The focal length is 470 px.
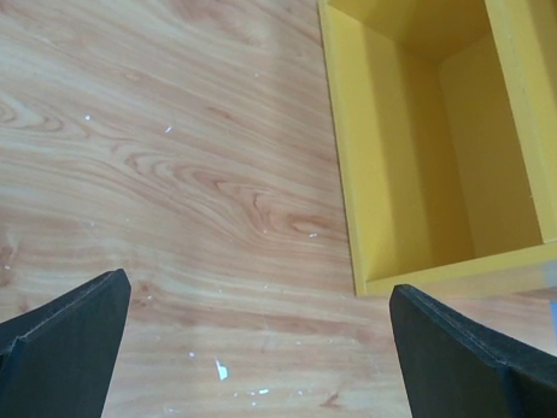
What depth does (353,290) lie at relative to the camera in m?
0.462

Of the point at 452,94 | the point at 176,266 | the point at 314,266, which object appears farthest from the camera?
the point at 452,94

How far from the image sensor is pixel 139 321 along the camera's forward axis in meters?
0.313

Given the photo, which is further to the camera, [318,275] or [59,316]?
[318,275]

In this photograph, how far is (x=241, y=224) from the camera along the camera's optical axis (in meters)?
0.395

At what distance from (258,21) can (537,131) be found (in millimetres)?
281

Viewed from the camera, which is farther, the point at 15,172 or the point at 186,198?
the point at 186,198

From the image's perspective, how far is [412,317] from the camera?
0.425 ft

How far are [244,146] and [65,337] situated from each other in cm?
33.6

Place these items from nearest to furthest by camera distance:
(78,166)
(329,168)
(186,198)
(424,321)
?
(424,321) → (78,166) → (186,198) → (329,168)

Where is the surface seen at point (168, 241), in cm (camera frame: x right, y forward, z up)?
(-8.2, 34.5, -2.4)

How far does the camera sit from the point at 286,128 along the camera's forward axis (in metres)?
0.467

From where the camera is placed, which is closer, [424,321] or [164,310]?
[424,321]

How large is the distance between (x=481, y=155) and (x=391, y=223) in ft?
0.659

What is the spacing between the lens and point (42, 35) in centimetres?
32.8

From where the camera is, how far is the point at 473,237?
616mm

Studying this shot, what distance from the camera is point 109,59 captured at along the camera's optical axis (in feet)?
1.171

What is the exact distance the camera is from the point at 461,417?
9.8 centimetres

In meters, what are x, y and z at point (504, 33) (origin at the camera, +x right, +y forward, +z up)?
(0.182, 0.390, 0.142)

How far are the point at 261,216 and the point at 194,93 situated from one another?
0.391ft

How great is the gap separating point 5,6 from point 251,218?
0.235 metres

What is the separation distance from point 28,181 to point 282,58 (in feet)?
0.961

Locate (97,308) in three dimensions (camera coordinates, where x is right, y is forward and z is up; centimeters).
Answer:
(-4.6, 11.7, -2.5)
